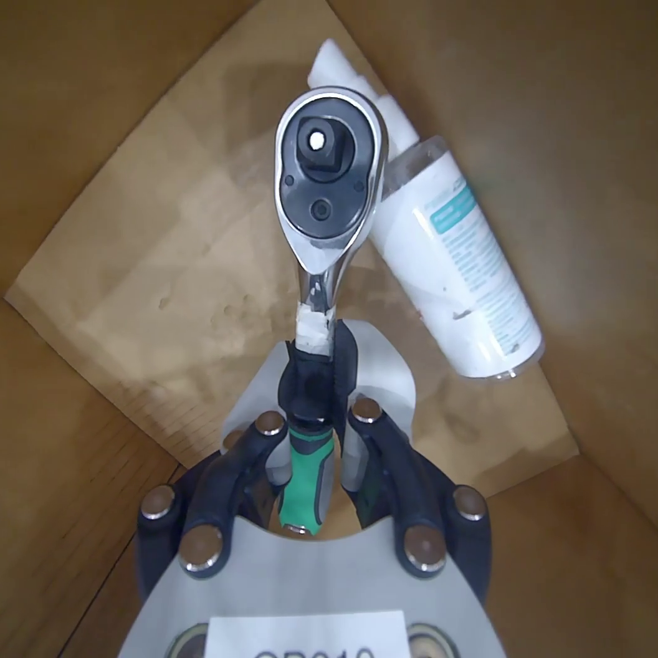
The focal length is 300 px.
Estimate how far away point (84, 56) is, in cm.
8.3
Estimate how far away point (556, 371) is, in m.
0.145
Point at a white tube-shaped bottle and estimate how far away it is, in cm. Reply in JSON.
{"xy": [432, 233], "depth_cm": 10.7}
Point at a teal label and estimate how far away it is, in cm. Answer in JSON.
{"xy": [459, 206], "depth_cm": 10.6}
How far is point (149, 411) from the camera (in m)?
0.182
